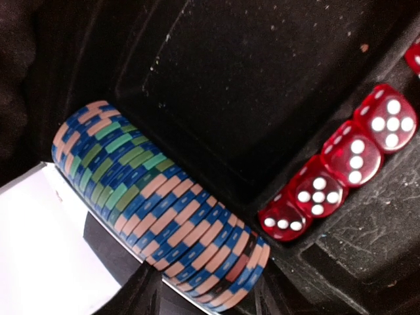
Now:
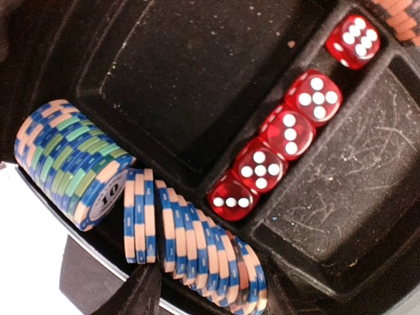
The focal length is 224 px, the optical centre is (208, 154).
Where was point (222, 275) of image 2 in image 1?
moved
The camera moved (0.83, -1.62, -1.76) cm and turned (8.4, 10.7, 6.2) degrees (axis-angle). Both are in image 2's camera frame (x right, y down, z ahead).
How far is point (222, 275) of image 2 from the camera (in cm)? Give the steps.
In image 1: it moved, so can't triangulate
Depth: about 7.0 cm
